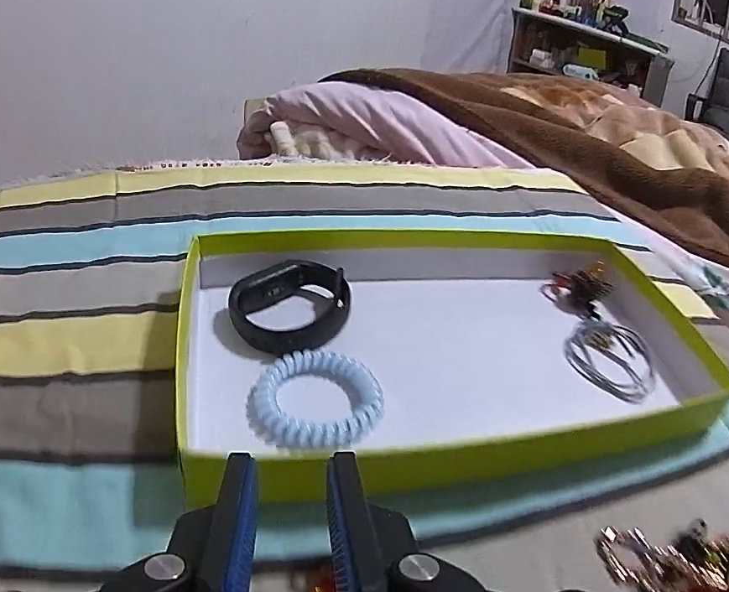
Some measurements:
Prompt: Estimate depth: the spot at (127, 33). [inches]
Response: The depth is 41.0 in.

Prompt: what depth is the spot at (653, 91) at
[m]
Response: About 2.056 m.

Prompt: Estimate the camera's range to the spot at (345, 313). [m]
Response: Its depth is about 0.263 m.

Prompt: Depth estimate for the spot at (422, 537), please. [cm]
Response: The camera is 17.7 cm from the spot at (422, 537).

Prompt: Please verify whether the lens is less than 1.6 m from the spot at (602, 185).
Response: Yes.

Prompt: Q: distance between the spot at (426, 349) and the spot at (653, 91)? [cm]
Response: Straight line: 247.8 cm.

